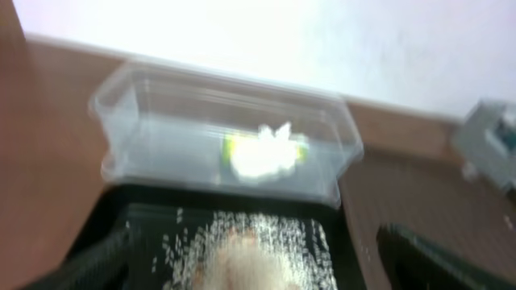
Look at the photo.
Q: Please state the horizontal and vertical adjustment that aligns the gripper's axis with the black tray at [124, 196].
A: Left: 15.4 centimeters, down: 11.1 centimeters.
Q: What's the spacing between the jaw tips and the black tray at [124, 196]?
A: ~25.6 centimeters.
